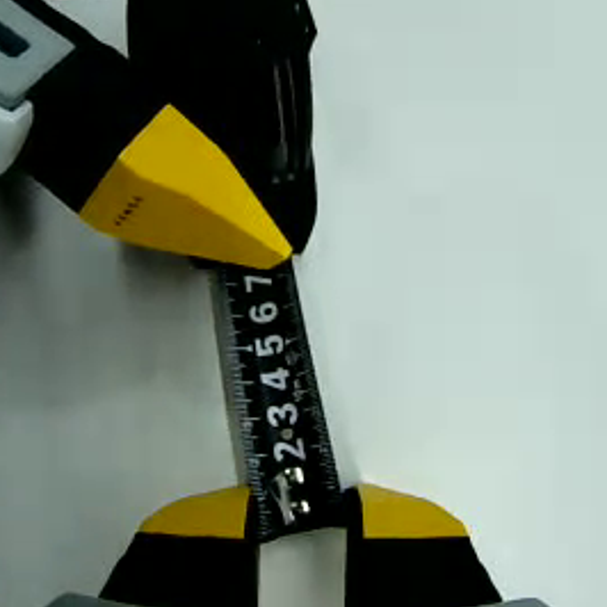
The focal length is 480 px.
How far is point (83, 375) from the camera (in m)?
0.141
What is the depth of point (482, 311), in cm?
14.7
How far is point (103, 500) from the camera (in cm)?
12.3
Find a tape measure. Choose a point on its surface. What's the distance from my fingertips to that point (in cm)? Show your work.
Where the fingertips would meet: pixel (316, 471), depth ≈ 12.5 cm
Tape measure: pixel (270, 384), depth ≈ 11.8 cm
Ahead = object depth - fingertip depth = 11.8 - 12.5 = -0.7 cm
Right of the fingertips ≈ -1.2 cm
Down from the fingertips ≈ -2.8 cm
Distance = √(ahead² + right² + down²) = √((-0.7)² + (-1.2)² + (-2.8)²) = 3.1 cm
